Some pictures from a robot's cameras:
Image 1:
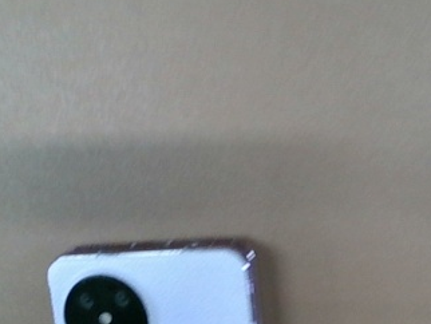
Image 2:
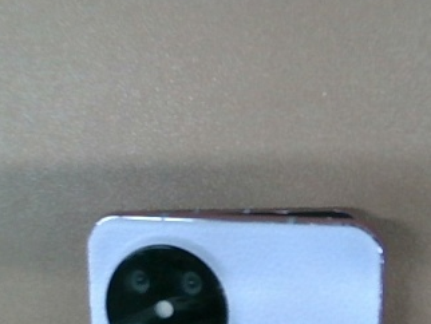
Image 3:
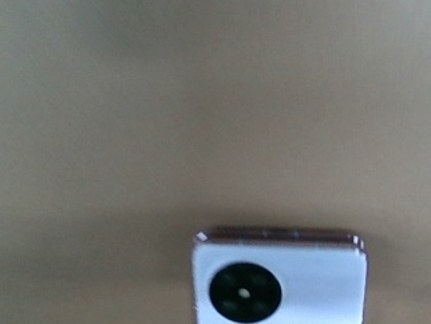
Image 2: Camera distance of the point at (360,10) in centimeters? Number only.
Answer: 13.0
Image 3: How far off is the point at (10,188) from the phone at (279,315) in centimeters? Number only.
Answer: 13.4
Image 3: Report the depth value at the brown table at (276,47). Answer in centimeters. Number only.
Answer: 19.9
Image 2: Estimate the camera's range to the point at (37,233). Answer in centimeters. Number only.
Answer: 15.8
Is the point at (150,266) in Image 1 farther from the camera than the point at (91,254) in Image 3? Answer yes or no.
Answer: no
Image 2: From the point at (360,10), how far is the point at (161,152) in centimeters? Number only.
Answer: 6.4
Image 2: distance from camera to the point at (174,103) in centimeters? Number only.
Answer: 14.4
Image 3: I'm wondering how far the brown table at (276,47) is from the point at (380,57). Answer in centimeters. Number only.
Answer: 3.9
